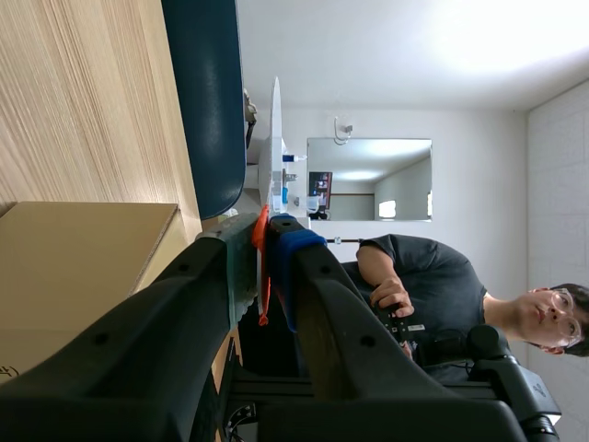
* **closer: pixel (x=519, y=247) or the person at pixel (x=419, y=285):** The person at pixel (x=419, y=285).
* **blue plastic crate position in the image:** Not in this picture.
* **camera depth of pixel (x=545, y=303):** 0.95 meters.
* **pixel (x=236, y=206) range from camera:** 2.59 meters.
